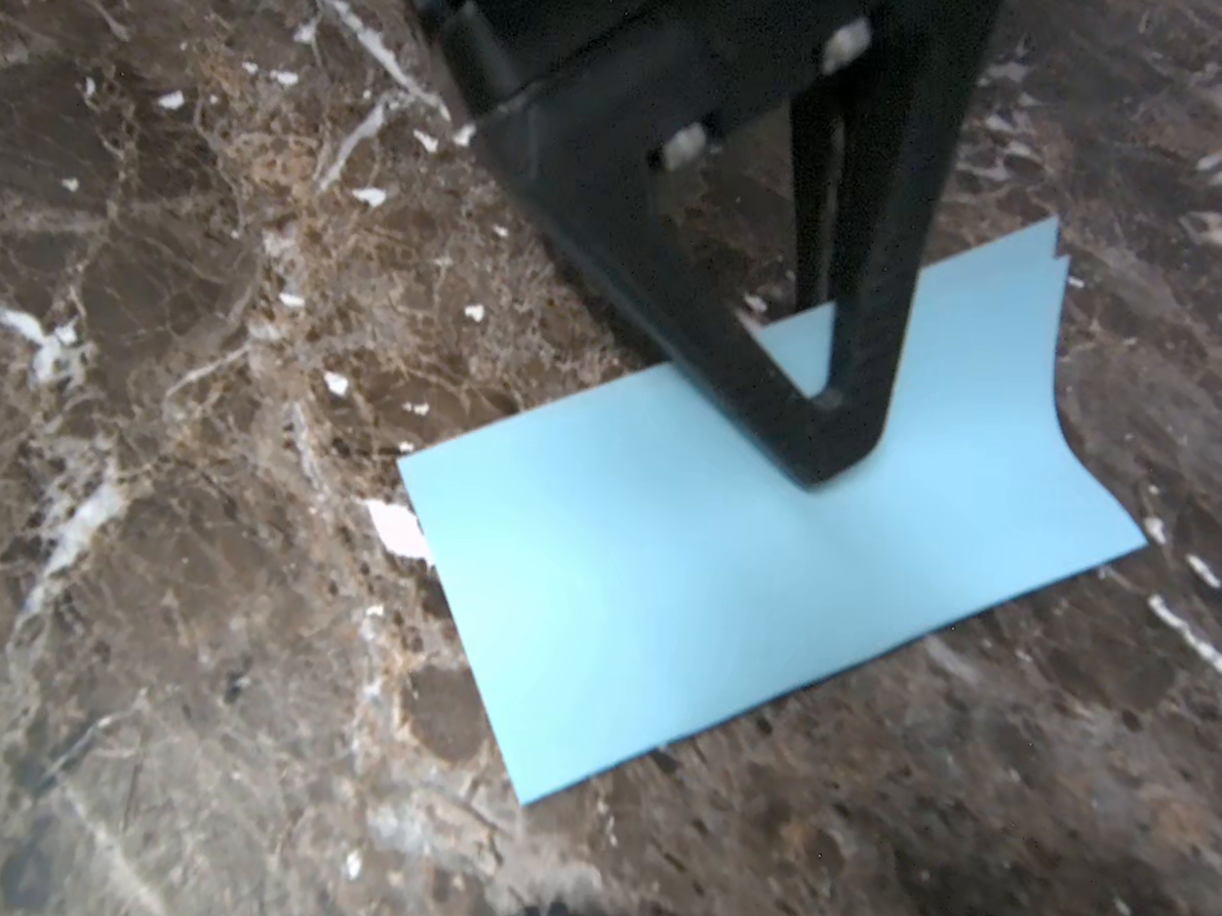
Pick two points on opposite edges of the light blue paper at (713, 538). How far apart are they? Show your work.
Actual span ≈ 12.4 cm
Edge pixels: (459, 632), (1056, 413)
Span in the image = √((1056 - 459)² + (632 - 413)²) = 636 px
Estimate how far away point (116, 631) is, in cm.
12.3
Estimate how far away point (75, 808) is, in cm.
11.0
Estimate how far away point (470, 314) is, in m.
0.153
